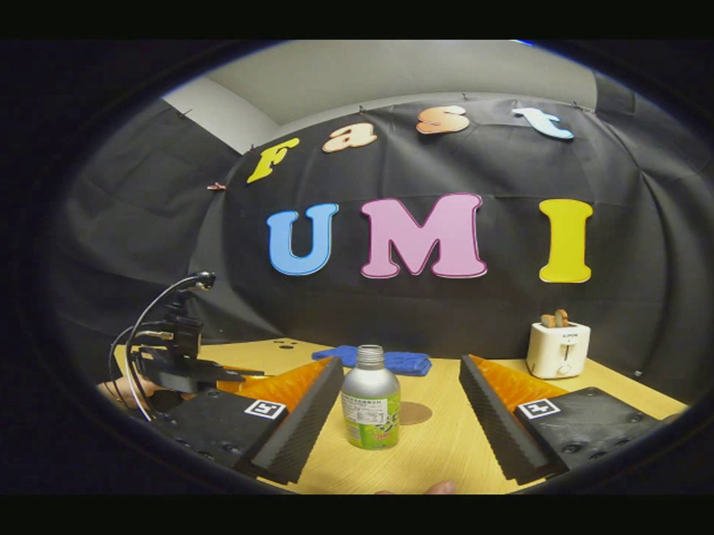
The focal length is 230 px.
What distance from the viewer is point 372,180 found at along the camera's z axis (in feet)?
2.213

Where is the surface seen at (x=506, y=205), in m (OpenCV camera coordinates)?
(0.393, -0.207, 0.492)

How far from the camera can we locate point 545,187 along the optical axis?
16.76 inches

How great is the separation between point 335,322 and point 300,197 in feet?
1.783

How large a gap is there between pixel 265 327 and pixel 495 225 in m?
0.962

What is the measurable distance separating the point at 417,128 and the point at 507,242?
531 mm

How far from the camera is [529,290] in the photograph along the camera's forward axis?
46.4cm

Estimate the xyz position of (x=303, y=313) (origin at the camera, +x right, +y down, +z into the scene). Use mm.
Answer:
(-206, 189, 805)

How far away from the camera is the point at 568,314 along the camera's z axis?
39.2cm

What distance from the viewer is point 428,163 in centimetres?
59.0

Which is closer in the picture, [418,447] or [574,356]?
[418,447]

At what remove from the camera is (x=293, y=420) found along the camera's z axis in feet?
0.213

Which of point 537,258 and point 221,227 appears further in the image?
point 221,227

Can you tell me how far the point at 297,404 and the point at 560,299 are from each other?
2.179ft

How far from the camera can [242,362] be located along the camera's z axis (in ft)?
1.903

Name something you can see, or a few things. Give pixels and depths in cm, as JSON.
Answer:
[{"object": "round brown coaster", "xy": [413, 413], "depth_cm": 30.3}]

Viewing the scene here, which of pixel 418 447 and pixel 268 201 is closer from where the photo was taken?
pixel 418 447

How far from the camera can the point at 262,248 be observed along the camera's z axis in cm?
85.2
